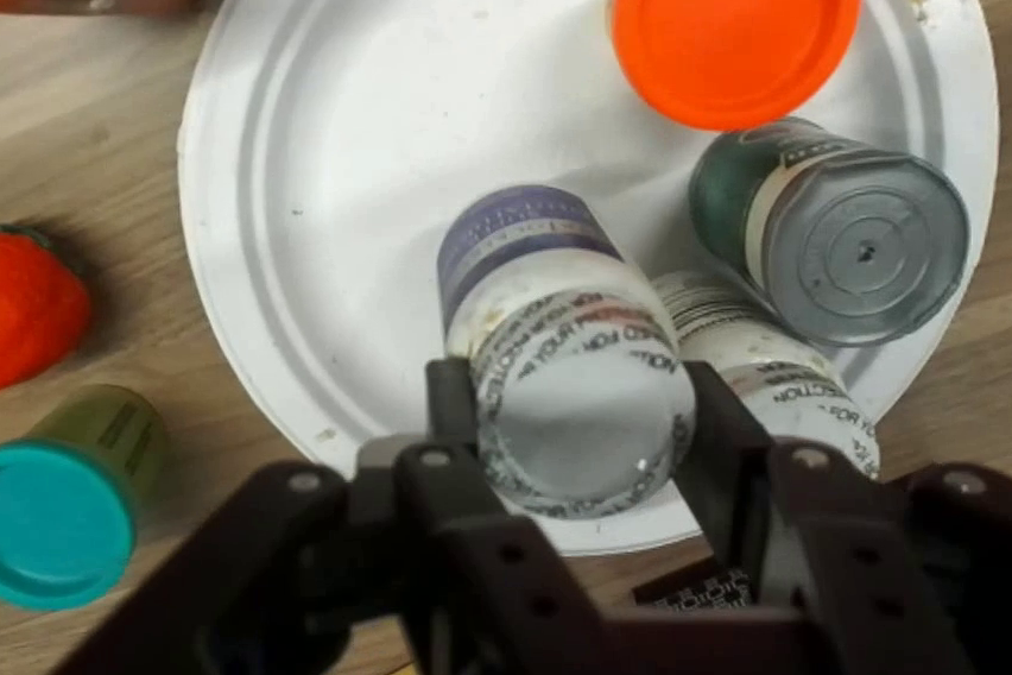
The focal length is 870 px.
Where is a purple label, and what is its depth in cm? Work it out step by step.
Pixel: (529, 219)
Opposite edges: (437, 272), (590, 212)
Size in the image = sqrt((590 - 437)**2 + (272 - 212)**2) = 164 px
True size ~ 3.7 cm
Depth = focal length * true size / size in the image = 870 * 3.7 / 164 = 19.6 cm
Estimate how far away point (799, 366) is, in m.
0.199
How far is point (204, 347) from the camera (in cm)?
27.6
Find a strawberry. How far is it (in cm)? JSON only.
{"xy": [0, 314], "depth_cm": 23.1}
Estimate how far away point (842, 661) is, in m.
0.080
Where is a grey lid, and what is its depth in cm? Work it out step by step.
Pixel: (866, 237)
Opposite edges: (764, 247), (967, 247)
Size in the image = 967 - 764 = 203 px
True size ~ 4.5 cm
Depth = focal length * true size / size in the image = 870 * 4.5 / 203 = 19.3 cm
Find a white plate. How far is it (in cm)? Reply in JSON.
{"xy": [412, 86], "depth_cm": 24.5}
